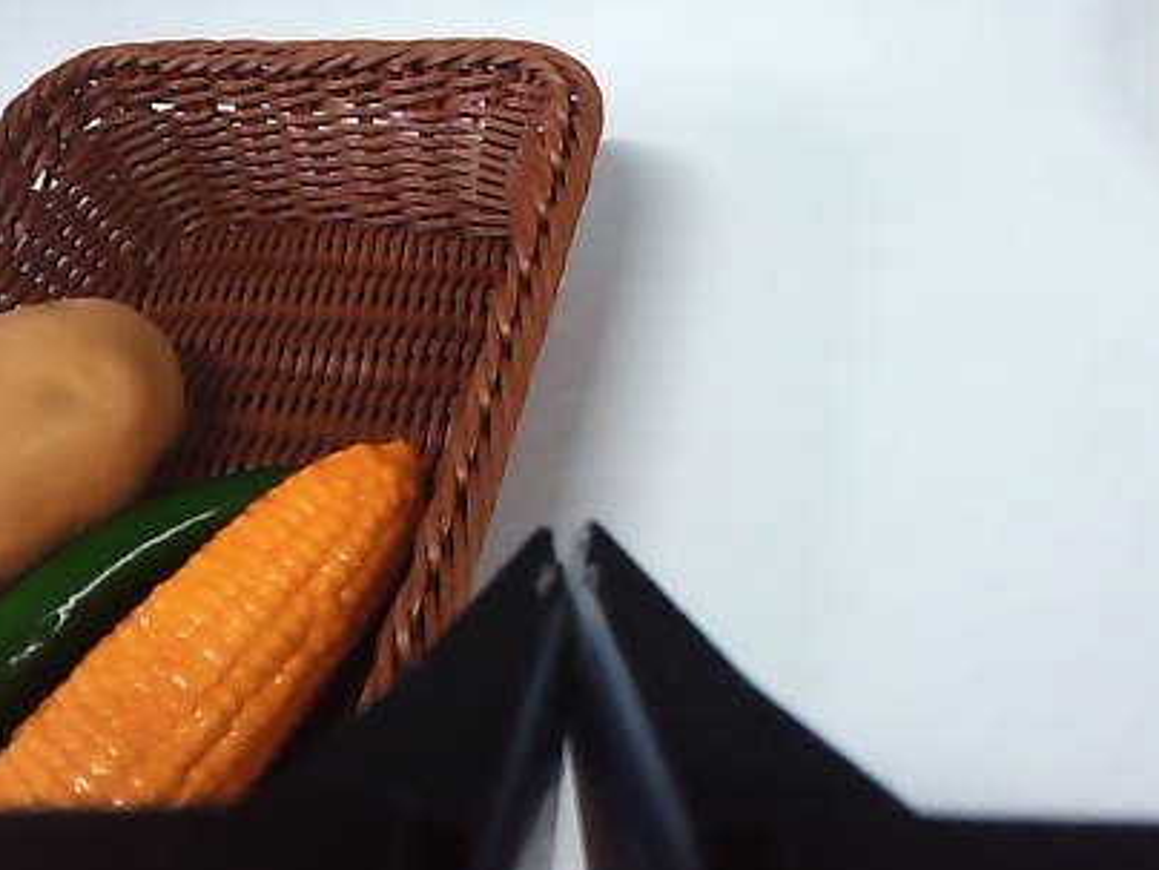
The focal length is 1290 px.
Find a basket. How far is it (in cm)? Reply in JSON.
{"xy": [339, 216], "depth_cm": 43.2}
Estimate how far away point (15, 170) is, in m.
0.403
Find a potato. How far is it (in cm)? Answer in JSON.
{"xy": [27, 429], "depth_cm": 32.0}
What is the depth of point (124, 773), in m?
0.259
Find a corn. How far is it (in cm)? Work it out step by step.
Pixel: (182, 704)
Endpoints: (154, 592), (290, 728)
Span in the image = √((290 − 154)² + (728 − 592)²) = 192 px
True span ≈ 4.4 cm
Depth = focal length × true span ÷ span in the image = 1290 × 4.4 ÷ 192 = 29.6 cm
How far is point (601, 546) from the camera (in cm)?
12.3
